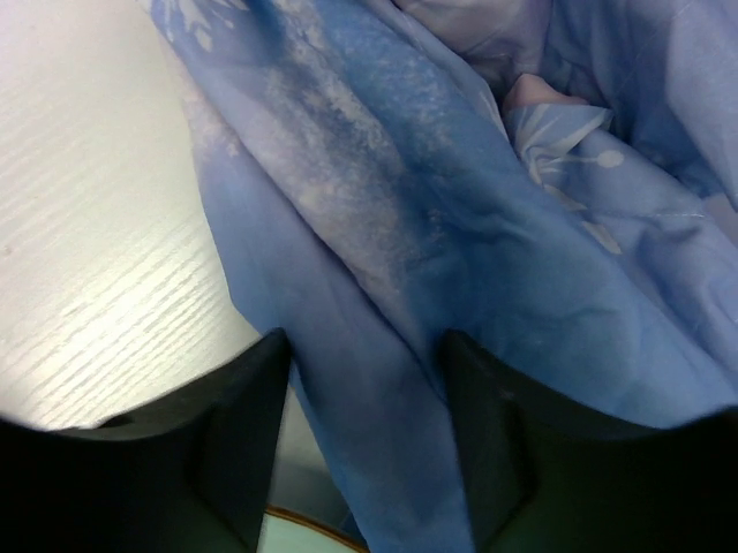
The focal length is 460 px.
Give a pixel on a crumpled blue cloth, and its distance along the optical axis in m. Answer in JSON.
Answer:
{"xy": [531, 230], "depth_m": 0.127}

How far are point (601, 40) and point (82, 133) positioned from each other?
0.565 feet

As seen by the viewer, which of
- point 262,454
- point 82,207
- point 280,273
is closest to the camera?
point 262,454

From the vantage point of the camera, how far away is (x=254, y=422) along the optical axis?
0.344ft

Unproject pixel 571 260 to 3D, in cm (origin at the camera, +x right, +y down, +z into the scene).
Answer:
(5.8, -0.4, 12.8)

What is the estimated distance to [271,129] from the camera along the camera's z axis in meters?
0.126

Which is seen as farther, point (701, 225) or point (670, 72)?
point (701, 225)

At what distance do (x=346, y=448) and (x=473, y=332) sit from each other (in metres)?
0.051

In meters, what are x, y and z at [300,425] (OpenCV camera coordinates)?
(-0.025, 0.059, 0.176)

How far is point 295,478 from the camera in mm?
177

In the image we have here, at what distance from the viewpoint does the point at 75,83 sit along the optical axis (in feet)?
0.497

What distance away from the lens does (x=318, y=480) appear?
0.179 m

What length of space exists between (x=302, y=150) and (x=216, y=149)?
0.094ft

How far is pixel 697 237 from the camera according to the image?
5.80 inches

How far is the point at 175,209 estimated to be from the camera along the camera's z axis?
6.36 inches

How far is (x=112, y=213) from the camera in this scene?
157 mm

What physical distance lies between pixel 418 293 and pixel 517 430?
0.063 meters

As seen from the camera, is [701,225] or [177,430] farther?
[701,225]
